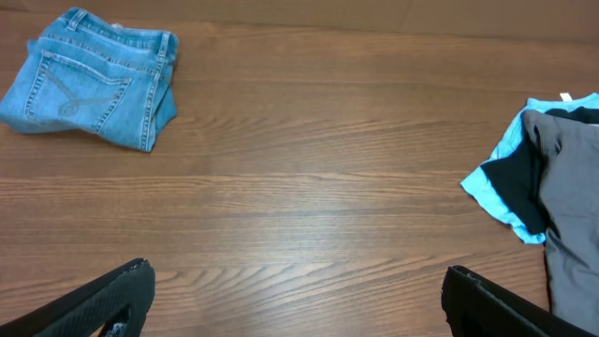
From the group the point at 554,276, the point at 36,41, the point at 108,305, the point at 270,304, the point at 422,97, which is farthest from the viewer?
the point at 422,97

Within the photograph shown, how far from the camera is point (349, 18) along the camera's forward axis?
706mm

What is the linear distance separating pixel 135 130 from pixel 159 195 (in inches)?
4.58

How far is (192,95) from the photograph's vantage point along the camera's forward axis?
1.982 feet

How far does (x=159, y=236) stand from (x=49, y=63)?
338 millimetres

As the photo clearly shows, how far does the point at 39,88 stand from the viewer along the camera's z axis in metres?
0.48

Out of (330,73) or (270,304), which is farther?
(330,73)

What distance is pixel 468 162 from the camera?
24.87 inches

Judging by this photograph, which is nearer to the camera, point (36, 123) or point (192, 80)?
point (36, 123)

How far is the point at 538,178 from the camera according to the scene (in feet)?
2.02

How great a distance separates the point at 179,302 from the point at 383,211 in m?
0.38

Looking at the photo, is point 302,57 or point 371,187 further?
point 302,57

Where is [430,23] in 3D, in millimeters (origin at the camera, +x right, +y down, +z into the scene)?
(317, -355, 737)

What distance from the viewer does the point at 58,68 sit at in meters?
0.50

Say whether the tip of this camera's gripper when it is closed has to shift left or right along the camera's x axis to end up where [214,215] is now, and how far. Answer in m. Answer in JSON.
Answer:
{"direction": "left", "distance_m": 0.145}

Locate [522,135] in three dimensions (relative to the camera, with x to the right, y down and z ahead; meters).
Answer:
(0.495, -0.075, 0.671)

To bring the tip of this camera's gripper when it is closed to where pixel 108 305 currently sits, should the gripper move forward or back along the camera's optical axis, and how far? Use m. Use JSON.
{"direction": "back", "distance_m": 0.022}

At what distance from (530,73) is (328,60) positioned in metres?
0.53

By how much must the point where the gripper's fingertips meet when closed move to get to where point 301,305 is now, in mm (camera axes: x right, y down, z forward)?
(3, 183, 386)

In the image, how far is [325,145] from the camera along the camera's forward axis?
0.60 metres

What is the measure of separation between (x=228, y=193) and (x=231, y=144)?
0.10 meters

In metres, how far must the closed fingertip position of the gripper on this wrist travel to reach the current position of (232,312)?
0.43

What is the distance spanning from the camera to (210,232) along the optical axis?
0.51 meters

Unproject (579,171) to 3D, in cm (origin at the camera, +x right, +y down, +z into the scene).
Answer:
(55.3, 0.5, 59.6)

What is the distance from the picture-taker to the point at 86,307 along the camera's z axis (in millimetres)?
66

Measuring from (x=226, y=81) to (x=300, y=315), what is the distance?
464mm

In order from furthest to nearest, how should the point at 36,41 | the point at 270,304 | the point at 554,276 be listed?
1. the point at 554,276
2. the point at 36,41
3. the point at 270,304
